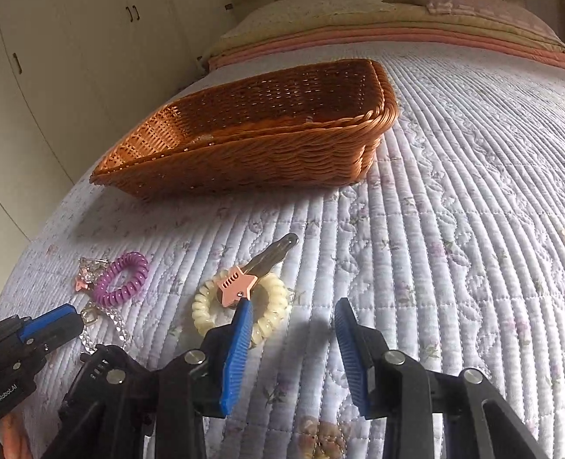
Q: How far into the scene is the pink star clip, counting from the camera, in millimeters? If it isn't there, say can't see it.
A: 141
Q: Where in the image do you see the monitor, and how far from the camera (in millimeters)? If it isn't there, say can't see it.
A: can't see it
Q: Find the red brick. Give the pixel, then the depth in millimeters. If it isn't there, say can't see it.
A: can't see it
